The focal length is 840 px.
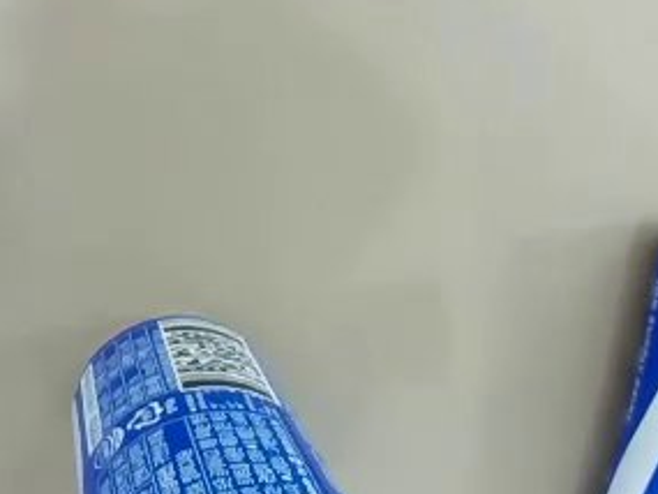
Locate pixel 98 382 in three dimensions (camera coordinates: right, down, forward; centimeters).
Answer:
(-5.3, 3.1, 18.7)

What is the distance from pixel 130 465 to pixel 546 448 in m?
0.155

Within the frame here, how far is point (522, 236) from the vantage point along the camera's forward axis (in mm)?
232

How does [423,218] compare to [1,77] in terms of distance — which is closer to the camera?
[1,77]

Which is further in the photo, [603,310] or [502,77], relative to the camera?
[603,310]

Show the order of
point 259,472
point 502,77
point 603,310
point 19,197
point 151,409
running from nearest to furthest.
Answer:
point 259,472
point 151,409
point 19,197
point 502,77
point 603,310

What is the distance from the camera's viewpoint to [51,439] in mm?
204

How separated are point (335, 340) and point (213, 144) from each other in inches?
2.46

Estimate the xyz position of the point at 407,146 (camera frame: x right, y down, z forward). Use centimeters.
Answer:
(2.0, -2.6, 21.4)

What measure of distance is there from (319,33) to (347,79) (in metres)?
0.013

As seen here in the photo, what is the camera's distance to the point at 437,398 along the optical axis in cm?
23.8

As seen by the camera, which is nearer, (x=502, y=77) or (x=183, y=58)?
(x=183, y=58)

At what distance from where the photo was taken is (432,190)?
0.720 ft

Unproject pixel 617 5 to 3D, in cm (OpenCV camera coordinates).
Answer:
(8.3, -6.9, 22.3)

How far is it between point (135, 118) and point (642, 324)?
0.168 meters

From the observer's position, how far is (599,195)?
0.237m

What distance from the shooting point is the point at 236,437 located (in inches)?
5.88

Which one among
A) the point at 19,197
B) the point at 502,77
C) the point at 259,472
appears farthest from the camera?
the point at 502,77

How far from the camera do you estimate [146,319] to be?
0.204 meters

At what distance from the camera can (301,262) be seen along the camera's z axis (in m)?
0.213

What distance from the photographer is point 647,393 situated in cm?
23.4

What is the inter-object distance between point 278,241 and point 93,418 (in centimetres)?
6.5
